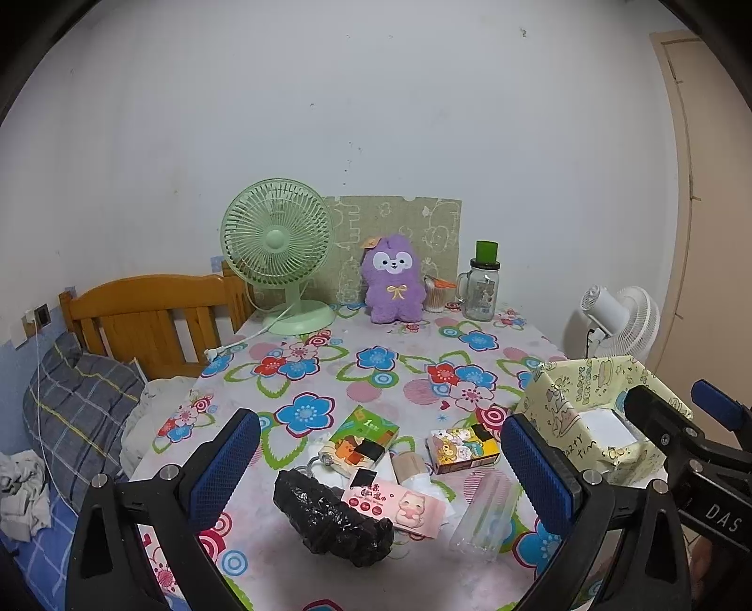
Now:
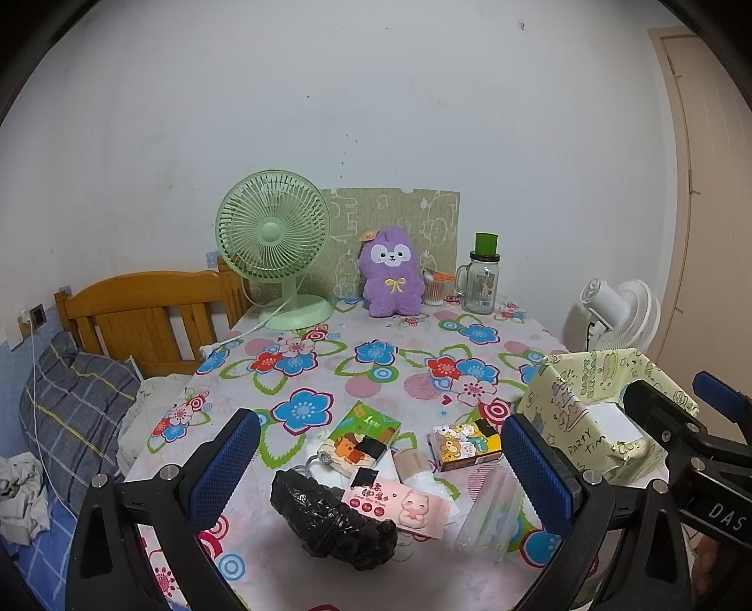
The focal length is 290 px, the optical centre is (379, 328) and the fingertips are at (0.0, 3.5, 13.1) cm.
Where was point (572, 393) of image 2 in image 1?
[566, 400]
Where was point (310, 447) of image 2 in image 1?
[312, 448]
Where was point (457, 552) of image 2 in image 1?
[451, 551]
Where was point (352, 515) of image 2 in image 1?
[350, 513]
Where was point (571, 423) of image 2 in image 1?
[563, 429]
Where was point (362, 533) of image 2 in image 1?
[361, 530]
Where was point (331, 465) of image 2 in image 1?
[331, 466]
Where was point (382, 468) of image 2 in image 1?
[380, 469]
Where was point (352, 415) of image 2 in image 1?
[352, 419]
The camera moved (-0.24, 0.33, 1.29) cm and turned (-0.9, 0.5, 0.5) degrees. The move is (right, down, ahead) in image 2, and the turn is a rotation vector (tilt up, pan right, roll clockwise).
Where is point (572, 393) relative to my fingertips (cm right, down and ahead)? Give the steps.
Same point in image 1: (566, 400)
Lens distortion: too large to triangulate
Estimated depth ≈ 23.0 cm
Right of the camera ≈ 18.7 cm
Down from the camera ≈ 6.3 cm
Offset = (right, down, depth) - fingertips = (18.7, 6.3, 23.0) - (0.0, 3.5, 13.1) = (18.7, 2.8, 9.9) cm
Between the fingers? no
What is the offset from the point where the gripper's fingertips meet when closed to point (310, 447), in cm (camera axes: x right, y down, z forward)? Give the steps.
Same point in image 1: (312, 448)
Lens distortion: small
Corrected for the turn = (312, 448) rotated by (0.9, -0.5, -0.5) degrees = (311, 444)
Parallax in y = 444 - 447 = -3 px, too small to triangulate
Estimated depth ≈ 29.7 cm
Right of the camera ≈ -7.7 cm
Down from the camera ≈ 13.2 cm
Offset = (right, down, depth) - fingertips = (-7.7, 13.2, 29.7) - (0.0, 3.5, 13.1) = (-7.7, 9.7, 16.6) cm
Between the fingers? no
